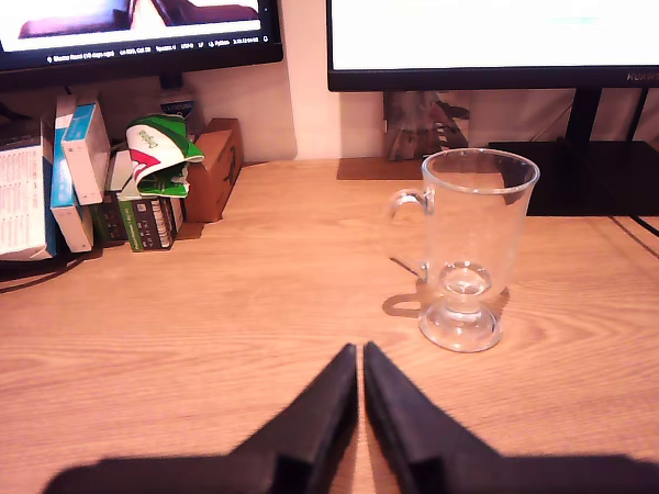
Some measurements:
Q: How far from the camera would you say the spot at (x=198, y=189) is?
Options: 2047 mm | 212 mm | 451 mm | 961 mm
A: 451 mm
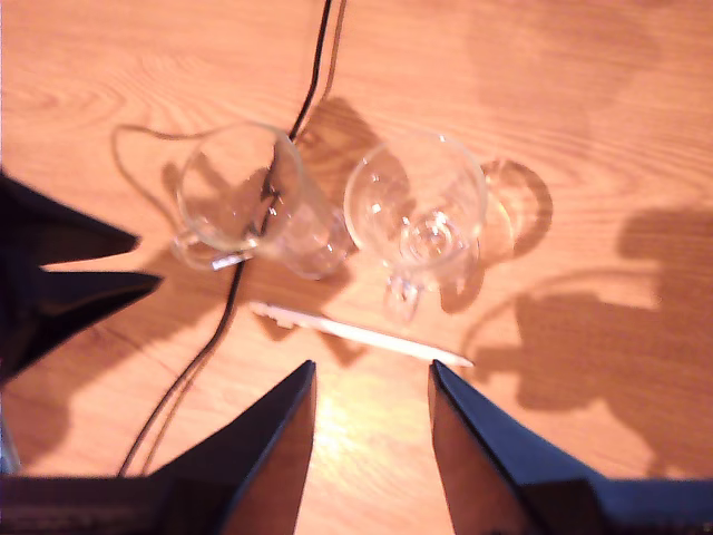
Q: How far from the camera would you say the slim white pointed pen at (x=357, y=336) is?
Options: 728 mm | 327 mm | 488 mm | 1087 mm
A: 327 mm
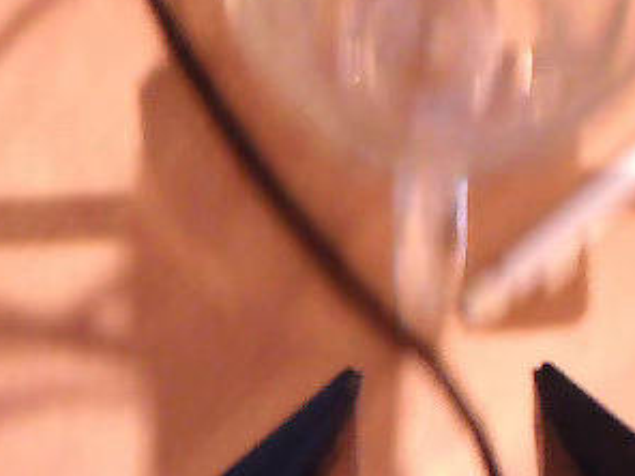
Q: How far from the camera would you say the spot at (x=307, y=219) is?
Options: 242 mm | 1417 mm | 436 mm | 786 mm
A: 242 mm
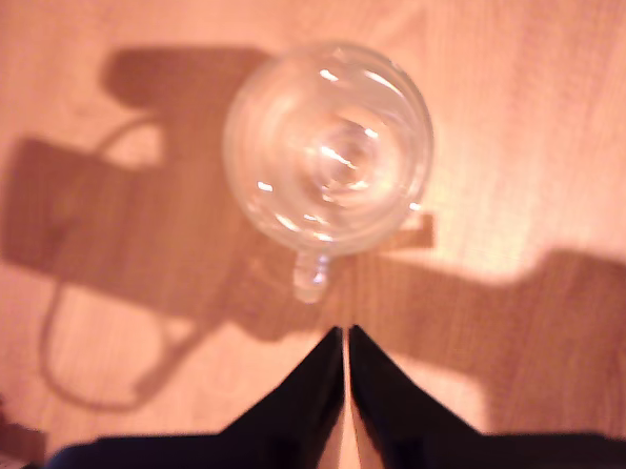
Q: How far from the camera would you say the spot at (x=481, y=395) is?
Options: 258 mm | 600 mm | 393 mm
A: 258 mm
